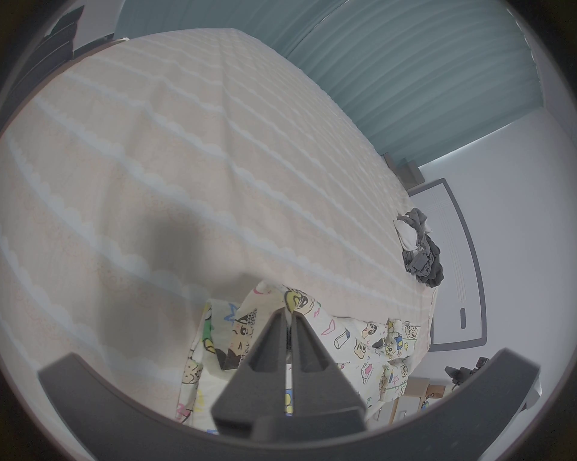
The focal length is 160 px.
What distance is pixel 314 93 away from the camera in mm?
595

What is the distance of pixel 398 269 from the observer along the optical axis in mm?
497

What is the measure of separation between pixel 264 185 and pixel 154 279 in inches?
6.74

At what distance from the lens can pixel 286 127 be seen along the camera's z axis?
12.07 inches

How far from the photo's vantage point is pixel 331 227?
0.284 m

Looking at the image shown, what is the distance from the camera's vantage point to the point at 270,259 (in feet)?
0.595

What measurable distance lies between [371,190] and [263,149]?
468 millimetres

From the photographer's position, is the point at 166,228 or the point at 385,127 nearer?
the point at 166,228

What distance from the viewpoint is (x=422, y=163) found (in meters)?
1.382

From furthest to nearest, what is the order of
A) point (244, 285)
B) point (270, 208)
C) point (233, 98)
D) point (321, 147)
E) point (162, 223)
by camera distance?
point (321, 147)
point (233, 98)
point (270, 208)
point (244, 285)
point (162, 223)

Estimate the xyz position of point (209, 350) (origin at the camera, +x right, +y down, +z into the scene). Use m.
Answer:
(-0.068, 0.103, 0.104)

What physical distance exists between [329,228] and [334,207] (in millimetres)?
61

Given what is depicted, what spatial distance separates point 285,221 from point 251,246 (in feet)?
0.216

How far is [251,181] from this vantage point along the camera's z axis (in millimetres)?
201

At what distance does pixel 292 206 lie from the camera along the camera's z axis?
0.773 ft

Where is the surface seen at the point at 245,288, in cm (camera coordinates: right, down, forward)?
(-4.4, 5.9, 15.1)

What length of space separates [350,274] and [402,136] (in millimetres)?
1638

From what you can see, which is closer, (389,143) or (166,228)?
(166,228)

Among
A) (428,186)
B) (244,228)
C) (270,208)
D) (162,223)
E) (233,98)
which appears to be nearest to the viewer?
(162,223)

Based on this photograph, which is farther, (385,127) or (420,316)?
(385,127)

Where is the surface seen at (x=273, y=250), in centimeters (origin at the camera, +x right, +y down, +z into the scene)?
(-1.8, 2.4, 18.9)

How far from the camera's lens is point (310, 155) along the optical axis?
326mm

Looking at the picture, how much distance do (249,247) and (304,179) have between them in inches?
6.74
